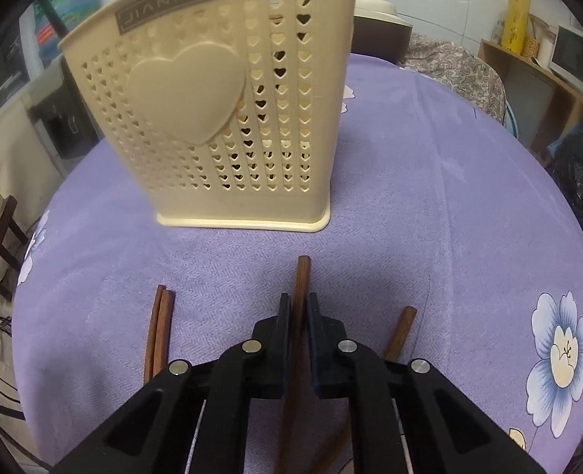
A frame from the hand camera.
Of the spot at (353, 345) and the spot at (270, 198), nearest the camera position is the spot at (353, 345).
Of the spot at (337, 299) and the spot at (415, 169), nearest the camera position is the spot at (337, 299).
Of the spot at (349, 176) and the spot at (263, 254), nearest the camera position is the spot at (263, 254).
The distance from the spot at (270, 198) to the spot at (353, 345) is 3.6 in.
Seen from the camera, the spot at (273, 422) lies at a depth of 3.7 in.
